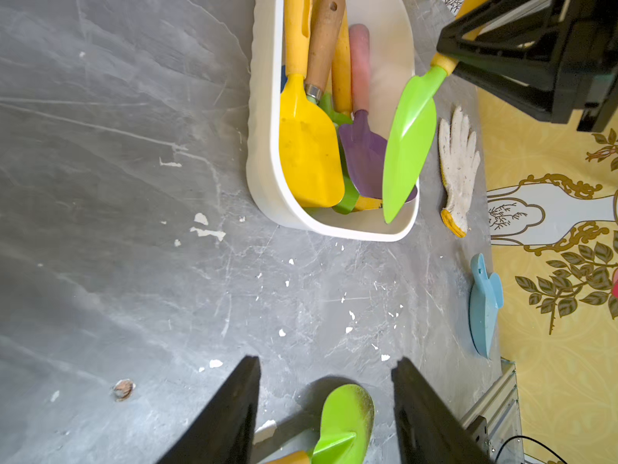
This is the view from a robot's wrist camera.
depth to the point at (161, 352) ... 16.8 cm
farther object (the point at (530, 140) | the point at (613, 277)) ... the point at (530, 140)
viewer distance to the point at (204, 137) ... 19.2 cm
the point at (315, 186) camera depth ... 21.3 cm
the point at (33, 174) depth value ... 13.9 cm
